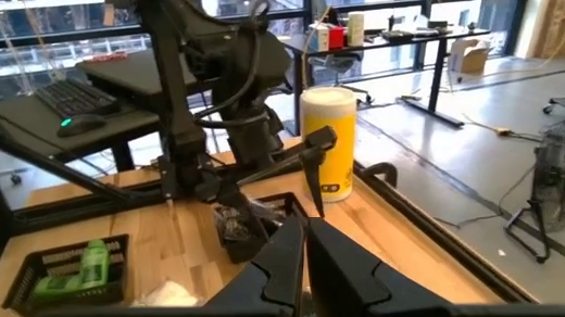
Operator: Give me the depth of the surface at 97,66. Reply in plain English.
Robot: Estimated at 1.32 metres.
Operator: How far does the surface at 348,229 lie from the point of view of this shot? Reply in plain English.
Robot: 0.65 metres.
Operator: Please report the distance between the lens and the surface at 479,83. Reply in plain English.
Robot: About 4.15 metres from the camera.
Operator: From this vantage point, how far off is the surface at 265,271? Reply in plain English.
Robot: Around 0.07 metres.
